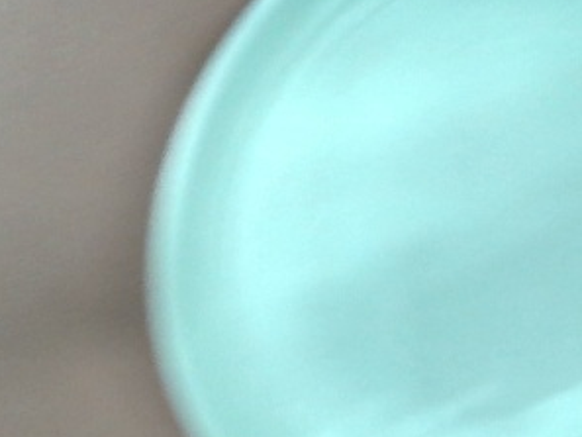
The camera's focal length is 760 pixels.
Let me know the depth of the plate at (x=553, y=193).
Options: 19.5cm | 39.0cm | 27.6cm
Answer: 19.5cm
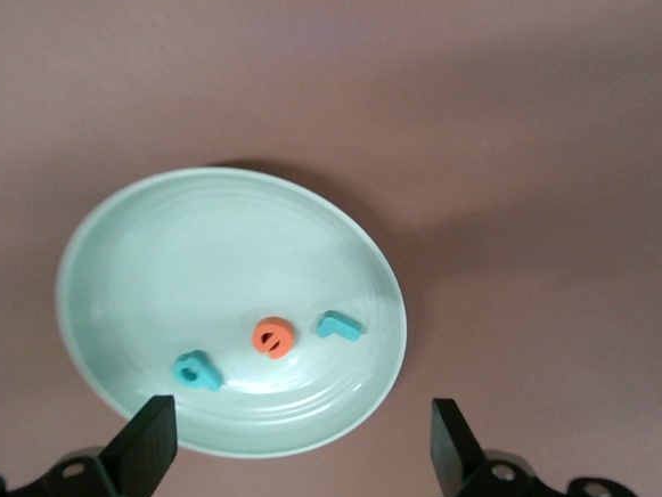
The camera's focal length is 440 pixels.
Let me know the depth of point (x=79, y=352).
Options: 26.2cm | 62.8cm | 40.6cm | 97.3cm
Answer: 26.2cm
